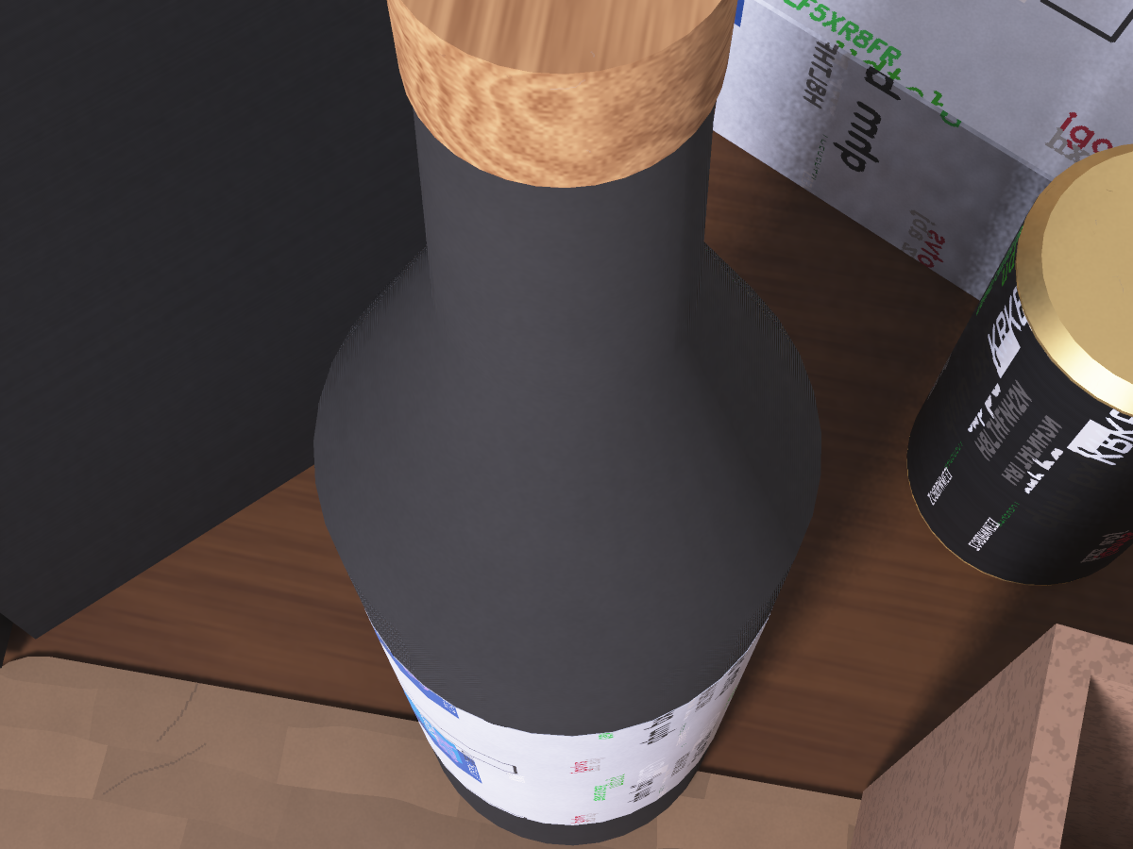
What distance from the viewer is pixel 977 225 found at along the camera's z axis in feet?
1.37

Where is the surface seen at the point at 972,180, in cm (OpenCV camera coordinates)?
(10.6, -6.4, 40.4)

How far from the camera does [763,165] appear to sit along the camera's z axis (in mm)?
465

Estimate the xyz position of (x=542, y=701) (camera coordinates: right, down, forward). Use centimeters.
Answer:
(-0.4, 4.1, 22.6)

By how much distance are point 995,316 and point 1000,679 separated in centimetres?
9.8

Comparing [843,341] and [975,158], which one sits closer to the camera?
[975,158]

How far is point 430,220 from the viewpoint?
0.16 m

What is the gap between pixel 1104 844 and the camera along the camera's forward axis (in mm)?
338

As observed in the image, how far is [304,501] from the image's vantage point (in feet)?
1.40

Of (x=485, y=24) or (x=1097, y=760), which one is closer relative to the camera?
(x=485, y=24)

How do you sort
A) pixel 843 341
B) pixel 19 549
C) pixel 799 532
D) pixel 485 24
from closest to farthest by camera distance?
pixel 485 24, pixel 799 532, pixel 19 549, pixel 843 341

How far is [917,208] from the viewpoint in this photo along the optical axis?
16.95 inches

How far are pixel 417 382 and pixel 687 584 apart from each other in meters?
0.05

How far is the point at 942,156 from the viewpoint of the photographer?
0.40 metres

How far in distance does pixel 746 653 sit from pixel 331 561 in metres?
0.19

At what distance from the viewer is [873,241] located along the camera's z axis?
0.46 meters

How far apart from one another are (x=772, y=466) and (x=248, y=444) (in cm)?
21.3
